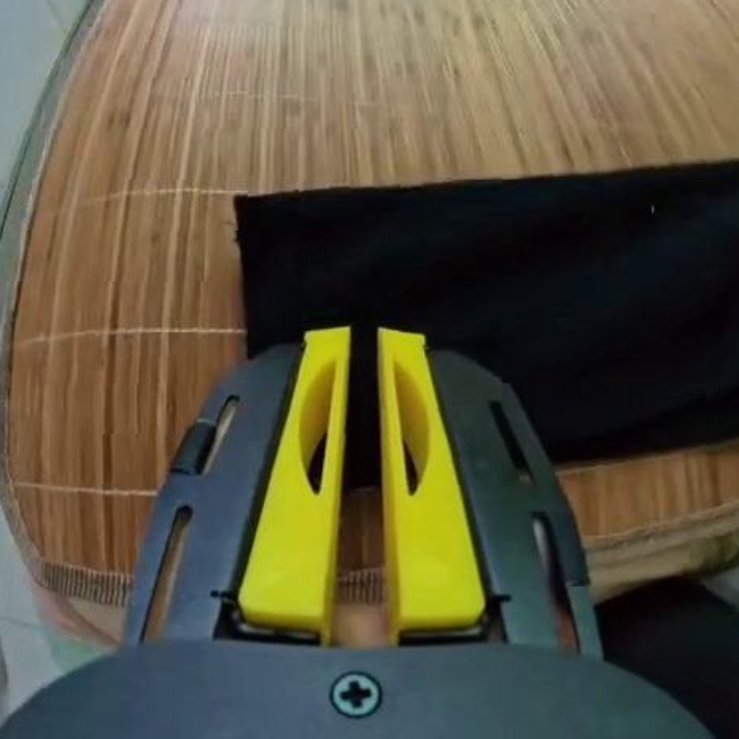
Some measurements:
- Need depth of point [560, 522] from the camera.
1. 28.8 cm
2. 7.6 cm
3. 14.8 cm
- 2.
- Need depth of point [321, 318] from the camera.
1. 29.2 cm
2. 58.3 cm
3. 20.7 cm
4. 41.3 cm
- 3.
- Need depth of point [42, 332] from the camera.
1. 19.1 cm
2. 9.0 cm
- 1.
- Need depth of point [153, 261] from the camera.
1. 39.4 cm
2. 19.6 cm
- 2.
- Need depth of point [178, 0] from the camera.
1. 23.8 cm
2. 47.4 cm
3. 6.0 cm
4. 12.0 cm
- 1.
